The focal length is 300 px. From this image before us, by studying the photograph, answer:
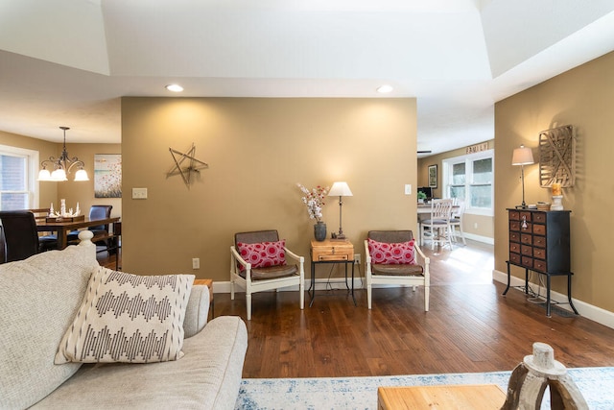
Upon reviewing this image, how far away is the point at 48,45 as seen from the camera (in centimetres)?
248

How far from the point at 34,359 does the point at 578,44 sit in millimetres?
3893

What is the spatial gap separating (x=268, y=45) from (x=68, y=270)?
2374mm

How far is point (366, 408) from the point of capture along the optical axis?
1.58 m

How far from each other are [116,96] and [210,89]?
3.84 ft

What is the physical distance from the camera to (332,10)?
2590 mm

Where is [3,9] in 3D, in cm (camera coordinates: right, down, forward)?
(-228, -147, 223)

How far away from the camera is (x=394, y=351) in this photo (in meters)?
2.16

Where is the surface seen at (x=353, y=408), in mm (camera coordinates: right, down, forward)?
(248, 1086, 1586)

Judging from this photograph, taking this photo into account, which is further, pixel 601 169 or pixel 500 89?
pixel 500 89

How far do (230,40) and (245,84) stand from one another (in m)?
0.44

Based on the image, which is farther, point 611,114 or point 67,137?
point 67,137

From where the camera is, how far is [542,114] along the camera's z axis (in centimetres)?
320

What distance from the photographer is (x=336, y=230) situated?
361 centimetres

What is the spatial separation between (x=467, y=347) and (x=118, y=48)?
3.88 meters

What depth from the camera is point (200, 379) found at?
1.12m

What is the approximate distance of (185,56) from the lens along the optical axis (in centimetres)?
277

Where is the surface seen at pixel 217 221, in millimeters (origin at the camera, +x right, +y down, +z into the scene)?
(-1068, 194, 3539)

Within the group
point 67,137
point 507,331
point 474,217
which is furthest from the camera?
point 474,217

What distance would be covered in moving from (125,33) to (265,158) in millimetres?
1744

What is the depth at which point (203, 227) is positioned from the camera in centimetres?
353

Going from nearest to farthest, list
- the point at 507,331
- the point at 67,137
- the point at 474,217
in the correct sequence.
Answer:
1. the point at 507,331
2. the point at 67,137
3. the point at 474,217

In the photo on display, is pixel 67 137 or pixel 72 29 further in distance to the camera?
pixel 67 137
